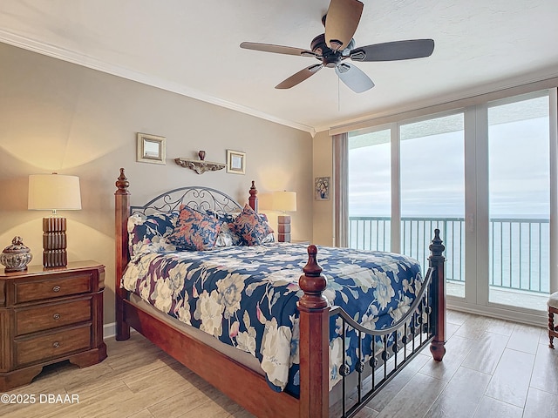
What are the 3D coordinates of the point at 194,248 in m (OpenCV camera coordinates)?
(-0.79, 0.37, 2.89)

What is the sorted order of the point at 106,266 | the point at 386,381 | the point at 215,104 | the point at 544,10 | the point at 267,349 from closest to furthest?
1. the point at 267,349
2. the point at 386,381
3. the point at 544,10
4. the point at 106,266
5. the point at 215,104

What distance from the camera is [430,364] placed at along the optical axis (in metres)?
2.40

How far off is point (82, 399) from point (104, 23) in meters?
2.69

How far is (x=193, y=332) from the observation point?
6.79 ft

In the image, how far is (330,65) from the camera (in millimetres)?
2309

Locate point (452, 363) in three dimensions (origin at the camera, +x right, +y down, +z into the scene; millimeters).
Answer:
(1357, 1213, 2408)

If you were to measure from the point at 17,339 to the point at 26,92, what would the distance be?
1.98 metres

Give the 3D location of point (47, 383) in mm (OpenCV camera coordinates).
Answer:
(-1643, 1241, 2180)

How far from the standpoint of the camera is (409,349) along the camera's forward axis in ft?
8.45

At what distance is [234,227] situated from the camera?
3465 millimetres

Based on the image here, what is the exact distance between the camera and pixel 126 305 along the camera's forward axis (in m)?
2.92

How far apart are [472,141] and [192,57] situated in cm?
333

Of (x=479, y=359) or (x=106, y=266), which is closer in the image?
(x=479, y=359)

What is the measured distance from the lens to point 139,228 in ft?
9.41

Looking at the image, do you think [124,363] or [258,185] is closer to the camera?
[124,363]

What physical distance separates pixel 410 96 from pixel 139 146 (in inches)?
129

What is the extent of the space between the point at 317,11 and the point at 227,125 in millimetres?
2145

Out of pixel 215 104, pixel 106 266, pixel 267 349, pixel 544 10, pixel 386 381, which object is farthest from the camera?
pixel 215 104

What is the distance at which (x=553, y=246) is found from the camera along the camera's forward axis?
10.5ft

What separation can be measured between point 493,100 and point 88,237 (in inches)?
181

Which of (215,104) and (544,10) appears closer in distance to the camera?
(544,10)

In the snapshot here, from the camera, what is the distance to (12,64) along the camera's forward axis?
8.38ft
